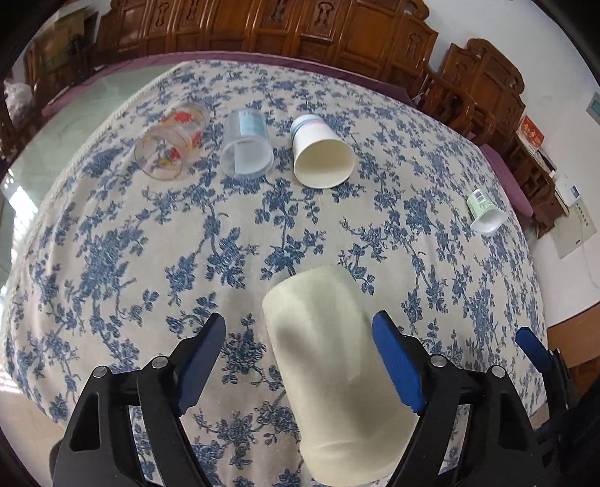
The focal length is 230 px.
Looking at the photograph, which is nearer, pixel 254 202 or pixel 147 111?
pixel 254 202

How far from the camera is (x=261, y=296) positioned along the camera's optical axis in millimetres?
196

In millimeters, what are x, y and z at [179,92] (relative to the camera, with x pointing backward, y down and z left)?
(-330, -325, 241)

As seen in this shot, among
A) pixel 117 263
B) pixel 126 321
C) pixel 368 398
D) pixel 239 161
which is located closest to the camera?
pixel 368 398

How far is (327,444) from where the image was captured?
0.307 feet

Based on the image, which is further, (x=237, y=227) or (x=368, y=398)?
(x=237, y=227)

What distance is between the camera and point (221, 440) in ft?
0.43

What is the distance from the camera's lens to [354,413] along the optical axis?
10.3 cm

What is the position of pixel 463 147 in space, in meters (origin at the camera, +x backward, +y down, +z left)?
(-0.497, -0.317, -0.481)

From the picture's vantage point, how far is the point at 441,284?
0.25 meters

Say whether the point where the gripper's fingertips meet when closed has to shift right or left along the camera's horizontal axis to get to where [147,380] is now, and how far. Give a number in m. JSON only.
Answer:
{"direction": "left", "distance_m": 0.054}

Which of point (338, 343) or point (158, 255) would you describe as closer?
point (338, 343)

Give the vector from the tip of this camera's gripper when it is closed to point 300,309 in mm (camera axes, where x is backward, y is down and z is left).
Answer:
(-5, -2, -1)

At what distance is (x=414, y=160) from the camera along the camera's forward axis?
0.36 metres

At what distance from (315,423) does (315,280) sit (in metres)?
0.09

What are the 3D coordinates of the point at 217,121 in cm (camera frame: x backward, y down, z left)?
(-29.7, -20.6, 12.7)

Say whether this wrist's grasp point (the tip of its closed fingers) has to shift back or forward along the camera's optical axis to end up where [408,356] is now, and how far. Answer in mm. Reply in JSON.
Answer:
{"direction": "back", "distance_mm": 56}

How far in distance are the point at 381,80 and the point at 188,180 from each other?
1.20 meters

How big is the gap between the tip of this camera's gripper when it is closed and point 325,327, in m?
0.02

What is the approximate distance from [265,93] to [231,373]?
0.46 metres

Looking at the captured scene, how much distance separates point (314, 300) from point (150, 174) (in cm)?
24.8

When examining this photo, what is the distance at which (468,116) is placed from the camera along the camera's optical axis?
0.53m

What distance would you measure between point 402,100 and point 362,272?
3.387 ft

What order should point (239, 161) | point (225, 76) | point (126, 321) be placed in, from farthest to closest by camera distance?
point (225, 76) > point (239, 161) > point (126, 321)

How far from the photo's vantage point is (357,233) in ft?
0.82

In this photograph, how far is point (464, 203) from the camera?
34.4 centimetres

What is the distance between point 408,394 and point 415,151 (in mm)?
446
